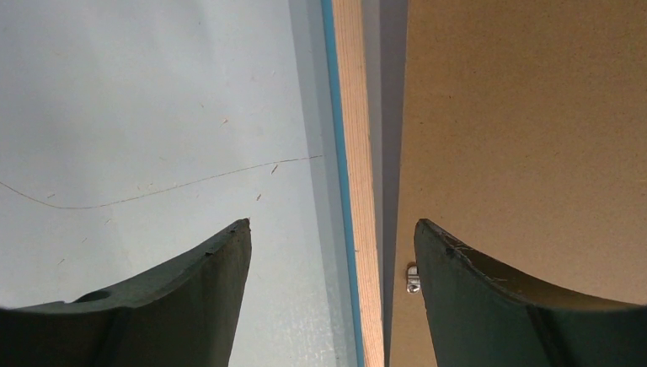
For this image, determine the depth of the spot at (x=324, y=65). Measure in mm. 195
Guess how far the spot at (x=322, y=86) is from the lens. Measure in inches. 7.8
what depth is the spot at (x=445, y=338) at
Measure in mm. 107
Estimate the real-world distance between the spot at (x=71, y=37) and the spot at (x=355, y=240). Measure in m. 0.183
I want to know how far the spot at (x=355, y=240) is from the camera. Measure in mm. 234
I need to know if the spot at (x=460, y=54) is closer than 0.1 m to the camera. no
